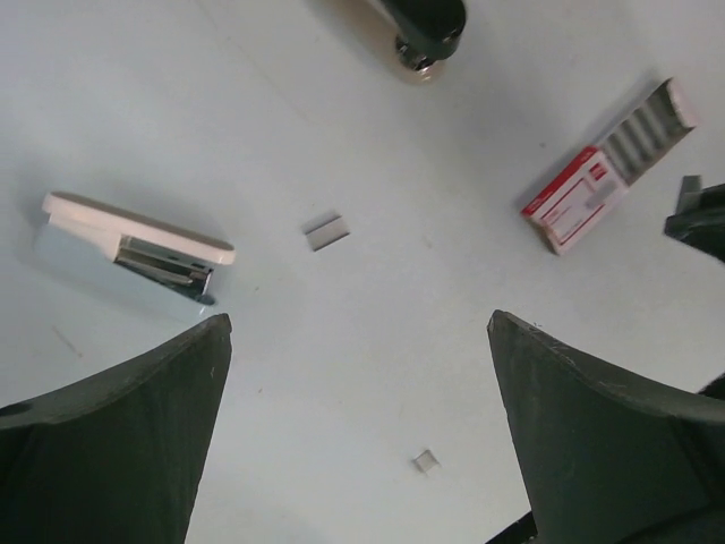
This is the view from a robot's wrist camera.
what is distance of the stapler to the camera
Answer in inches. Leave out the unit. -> 9.8
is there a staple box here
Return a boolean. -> True
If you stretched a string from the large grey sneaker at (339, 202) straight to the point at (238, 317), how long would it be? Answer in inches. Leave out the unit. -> Not in frame.
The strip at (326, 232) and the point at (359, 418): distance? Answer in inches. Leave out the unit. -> 5.3
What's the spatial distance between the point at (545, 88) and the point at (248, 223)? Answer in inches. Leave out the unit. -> 8.5
